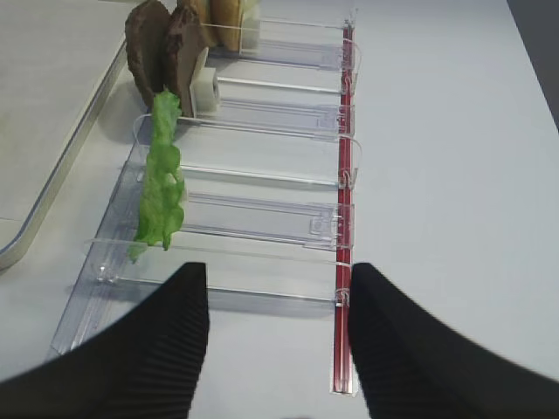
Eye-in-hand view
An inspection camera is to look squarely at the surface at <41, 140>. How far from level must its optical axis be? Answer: 89°.
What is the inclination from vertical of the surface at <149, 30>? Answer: 26°.
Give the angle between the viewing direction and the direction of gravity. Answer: 34°.
